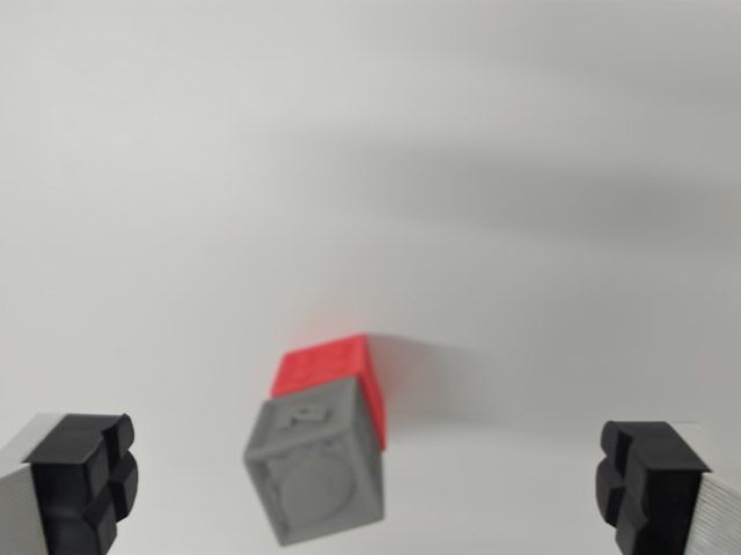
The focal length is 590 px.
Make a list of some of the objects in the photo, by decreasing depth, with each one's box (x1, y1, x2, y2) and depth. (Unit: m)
- red cube: [271, 335, 386, 450]; 0.345 m
- gray cube: [244, 377, 383, 546]; 0.278 m

